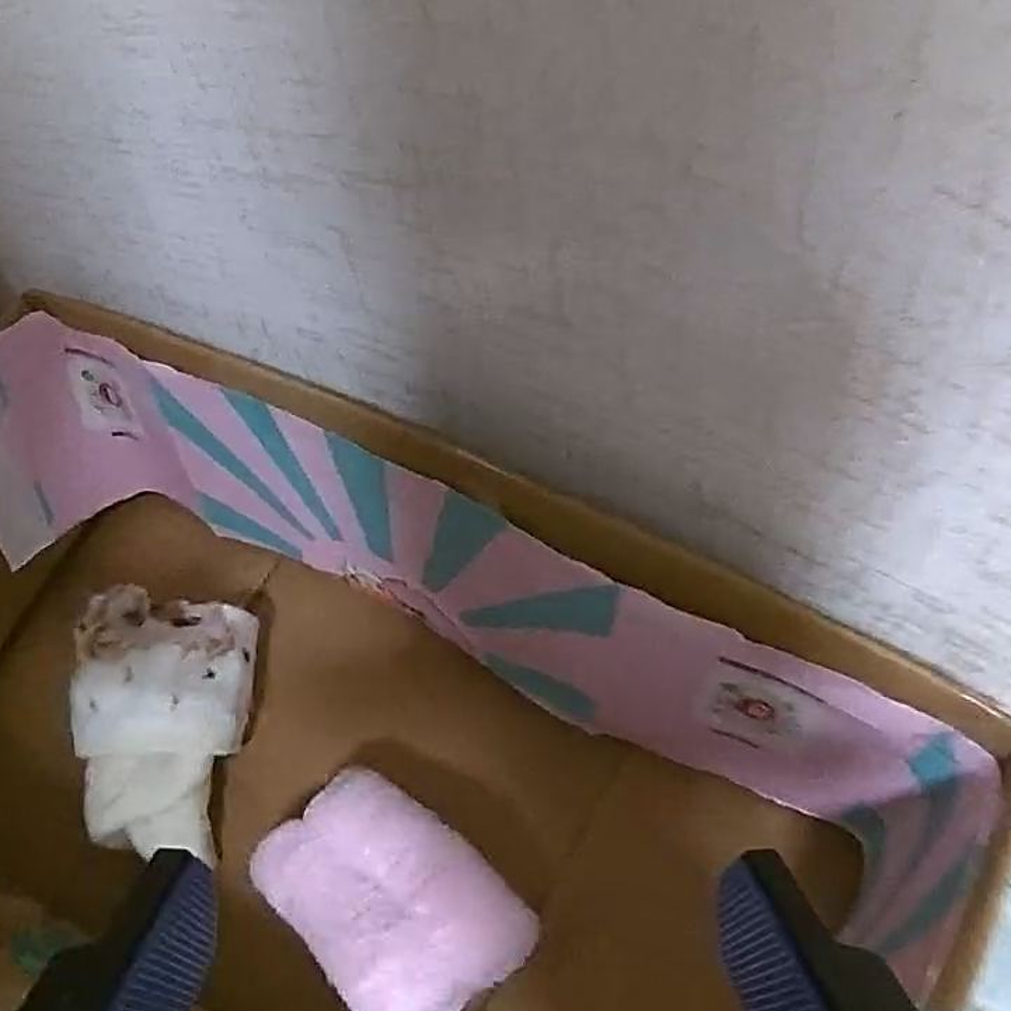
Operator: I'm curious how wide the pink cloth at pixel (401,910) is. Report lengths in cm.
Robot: 7.4 cm wide.
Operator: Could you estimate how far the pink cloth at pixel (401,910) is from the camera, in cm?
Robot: It's roughly 23.2 cm from the lens.
